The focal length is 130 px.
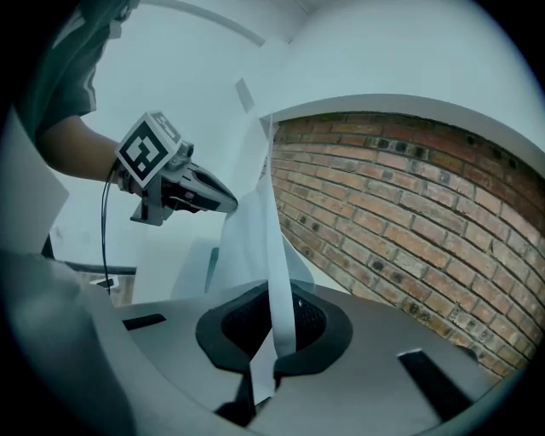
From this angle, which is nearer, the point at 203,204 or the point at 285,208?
the point at 203,204

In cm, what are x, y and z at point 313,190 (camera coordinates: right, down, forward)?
(17.1, -12.6, 57.6)

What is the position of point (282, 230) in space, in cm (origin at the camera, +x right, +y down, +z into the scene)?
(3.0, 7.0, 70.1)

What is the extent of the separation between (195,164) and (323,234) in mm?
499

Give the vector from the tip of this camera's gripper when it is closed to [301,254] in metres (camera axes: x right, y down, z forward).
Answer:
(0.123, 0.122, 0.490)

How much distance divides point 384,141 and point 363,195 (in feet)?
0.732

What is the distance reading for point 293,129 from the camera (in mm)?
701

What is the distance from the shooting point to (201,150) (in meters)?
0.685

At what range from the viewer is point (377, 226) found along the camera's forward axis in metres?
0.369

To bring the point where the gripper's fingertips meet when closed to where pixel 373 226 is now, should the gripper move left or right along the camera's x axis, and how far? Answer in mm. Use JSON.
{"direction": "right", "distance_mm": 337}

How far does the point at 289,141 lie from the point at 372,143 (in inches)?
18.63

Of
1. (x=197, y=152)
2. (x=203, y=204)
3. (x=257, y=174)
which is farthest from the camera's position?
(x=257, y=174)

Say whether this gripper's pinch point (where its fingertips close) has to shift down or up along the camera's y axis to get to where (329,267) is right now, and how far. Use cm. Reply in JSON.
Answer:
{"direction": "down", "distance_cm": 15.2}

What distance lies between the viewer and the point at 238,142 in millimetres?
773

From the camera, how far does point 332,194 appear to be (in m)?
0.505

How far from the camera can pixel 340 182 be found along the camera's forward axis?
48.2cm

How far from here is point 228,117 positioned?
2.229 ft

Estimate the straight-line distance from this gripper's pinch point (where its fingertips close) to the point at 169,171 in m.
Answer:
0.179

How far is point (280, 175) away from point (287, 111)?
0.365 m

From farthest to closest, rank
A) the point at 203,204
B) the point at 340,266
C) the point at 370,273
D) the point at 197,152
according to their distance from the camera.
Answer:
the point at 197,152 → the point at 340,266 → the point at 370,273 → the point at 203,204

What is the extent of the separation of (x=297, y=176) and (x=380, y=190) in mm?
396

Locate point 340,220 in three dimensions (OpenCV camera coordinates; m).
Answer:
(0.247, 0.013, 0.473)

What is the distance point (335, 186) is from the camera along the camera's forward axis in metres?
0.499

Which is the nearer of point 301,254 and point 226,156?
point 301,254

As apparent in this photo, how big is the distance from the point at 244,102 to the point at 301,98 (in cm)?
44.3

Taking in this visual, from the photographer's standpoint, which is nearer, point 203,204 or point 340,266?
point 203,204

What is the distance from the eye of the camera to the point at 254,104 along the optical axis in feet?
2.292
